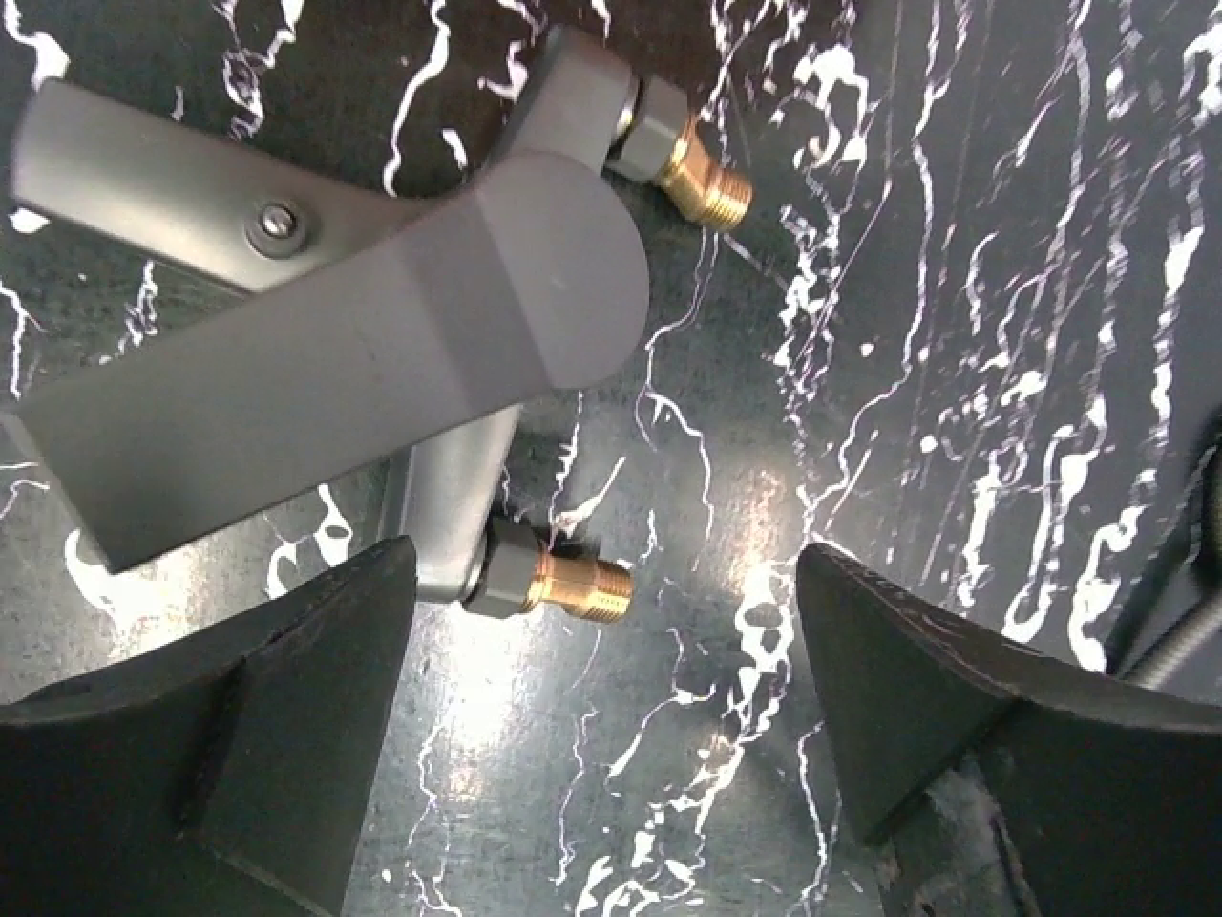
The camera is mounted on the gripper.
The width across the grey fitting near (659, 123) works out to 1.4 centimetres.
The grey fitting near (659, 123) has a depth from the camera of 22.1 centimetres.
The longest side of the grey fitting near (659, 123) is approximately 3.0 centimetres.
